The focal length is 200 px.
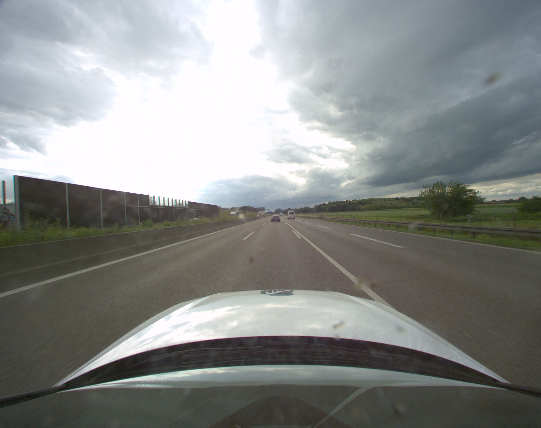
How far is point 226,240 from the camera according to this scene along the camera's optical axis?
12861 mm

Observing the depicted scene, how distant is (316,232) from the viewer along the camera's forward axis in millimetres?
16415

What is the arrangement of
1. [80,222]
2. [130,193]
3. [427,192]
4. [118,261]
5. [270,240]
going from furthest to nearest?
[427,192], [130,193], [80,222], [270,240], [118,261]

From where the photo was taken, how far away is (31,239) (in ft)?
18.8

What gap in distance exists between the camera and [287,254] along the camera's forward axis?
769 cm

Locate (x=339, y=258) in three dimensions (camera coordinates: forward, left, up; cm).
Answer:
(688, -221, -153)

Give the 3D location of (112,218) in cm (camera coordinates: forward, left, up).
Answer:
(3367, 2684, -95)

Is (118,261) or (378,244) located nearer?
(118,261)

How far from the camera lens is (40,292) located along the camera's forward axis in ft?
14.3

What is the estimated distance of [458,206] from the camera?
38277 millimetres

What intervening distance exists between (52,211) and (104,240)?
88.2ft

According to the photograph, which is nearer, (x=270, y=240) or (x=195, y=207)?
(x=270, y=240)

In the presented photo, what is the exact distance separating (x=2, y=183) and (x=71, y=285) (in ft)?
108

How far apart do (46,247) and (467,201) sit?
55.6 metres

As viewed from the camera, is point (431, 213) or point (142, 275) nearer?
point (142, 275)

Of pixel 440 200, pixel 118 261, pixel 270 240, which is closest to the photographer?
pixel 118 261

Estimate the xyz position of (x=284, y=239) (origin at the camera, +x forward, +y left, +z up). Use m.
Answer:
(12.64, -0.63, -1.63)

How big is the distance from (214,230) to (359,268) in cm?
1713

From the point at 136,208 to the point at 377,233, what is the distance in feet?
139

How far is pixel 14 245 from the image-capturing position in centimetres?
529

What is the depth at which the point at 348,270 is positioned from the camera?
5.32 m

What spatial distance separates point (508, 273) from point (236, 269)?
6.84 m

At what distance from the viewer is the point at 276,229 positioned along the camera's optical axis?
20.9 m
